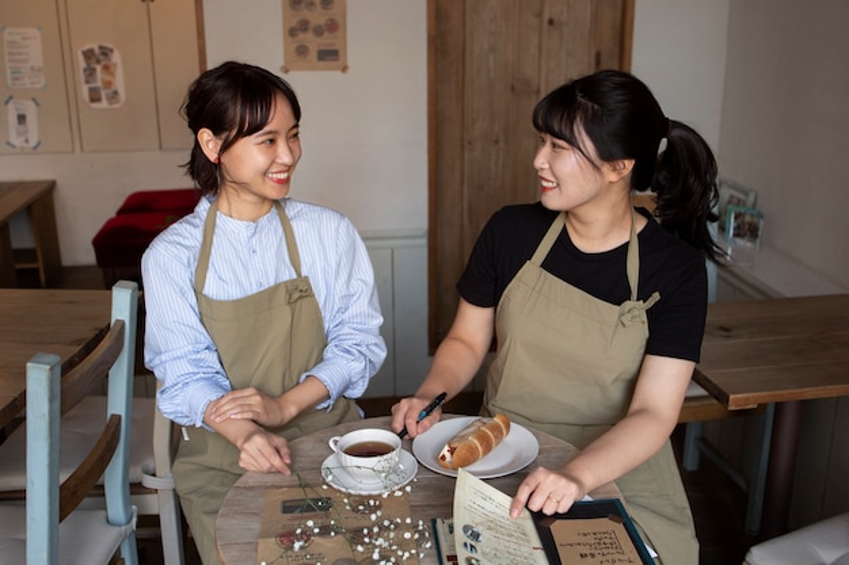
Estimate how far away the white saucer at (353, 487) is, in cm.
143.9
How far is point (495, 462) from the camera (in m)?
1.542
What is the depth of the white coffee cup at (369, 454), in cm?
146.3
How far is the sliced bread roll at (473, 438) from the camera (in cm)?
148.7
